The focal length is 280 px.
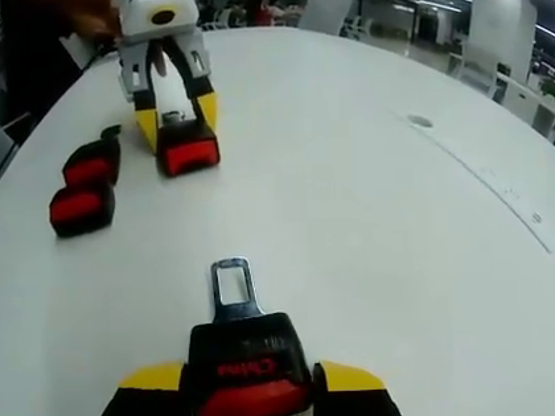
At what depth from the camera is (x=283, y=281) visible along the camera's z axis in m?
0.157

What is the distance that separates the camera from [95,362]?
10.6 cm

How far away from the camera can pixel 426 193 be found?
0.239m

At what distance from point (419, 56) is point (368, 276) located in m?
5.034

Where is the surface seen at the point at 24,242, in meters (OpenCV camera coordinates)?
(-0.213, 0.021, 0.164)

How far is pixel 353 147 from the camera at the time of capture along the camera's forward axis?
292 millimetres

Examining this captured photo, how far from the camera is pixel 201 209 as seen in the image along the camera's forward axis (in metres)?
0.202

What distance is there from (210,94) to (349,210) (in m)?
0.179

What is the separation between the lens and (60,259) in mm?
155

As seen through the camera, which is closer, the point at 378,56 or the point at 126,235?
the point at 126,235

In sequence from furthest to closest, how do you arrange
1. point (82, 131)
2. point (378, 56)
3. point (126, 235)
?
1. point (378, 56)
2. point (82, 131)
3. point (126, 235)

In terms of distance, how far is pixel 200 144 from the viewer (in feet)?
0.724

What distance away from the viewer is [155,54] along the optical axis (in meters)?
0.270

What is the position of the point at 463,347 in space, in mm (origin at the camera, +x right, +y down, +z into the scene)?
(116, 77, 126)

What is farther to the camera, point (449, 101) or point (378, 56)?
point (378, 56)

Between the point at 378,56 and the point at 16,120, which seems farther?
the point at 16,120

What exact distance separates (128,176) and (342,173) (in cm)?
19.7

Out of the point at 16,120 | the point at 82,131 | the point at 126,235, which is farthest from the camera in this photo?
the point at 16,120

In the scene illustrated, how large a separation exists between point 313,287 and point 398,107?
37.9 cm

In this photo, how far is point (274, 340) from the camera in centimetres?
10.9

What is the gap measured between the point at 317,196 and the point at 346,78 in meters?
0.409

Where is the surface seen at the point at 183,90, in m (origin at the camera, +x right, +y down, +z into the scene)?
(-0.155, -0.209, 0.436)

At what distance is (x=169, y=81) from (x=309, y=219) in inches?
17.95
